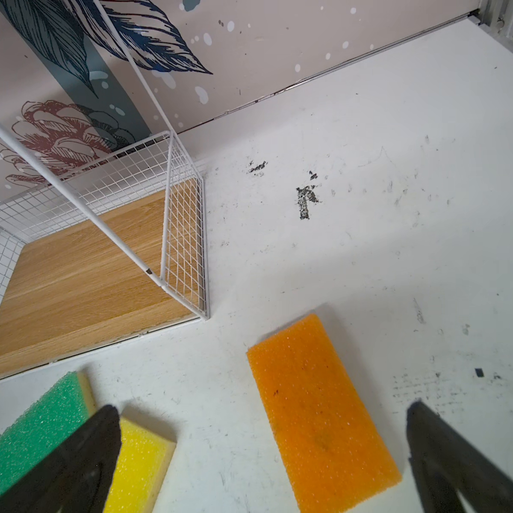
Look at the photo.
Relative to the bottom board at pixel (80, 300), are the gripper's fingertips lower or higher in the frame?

Lower.

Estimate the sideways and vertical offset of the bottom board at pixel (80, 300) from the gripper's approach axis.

21.4 centimetres left / 11.5 centimetres down.

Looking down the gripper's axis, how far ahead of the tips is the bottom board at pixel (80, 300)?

Roughly 22.3 centimetres.

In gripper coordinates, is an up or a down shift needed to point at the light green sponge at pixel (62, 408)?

Down.

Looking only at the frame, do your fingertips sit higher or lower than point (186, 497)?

Higher.

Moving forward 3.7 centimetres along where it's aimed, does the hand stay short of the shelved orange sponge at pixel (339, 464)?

Yes

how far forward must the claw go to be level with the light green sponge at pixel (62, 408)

12.0 centimetres forward.

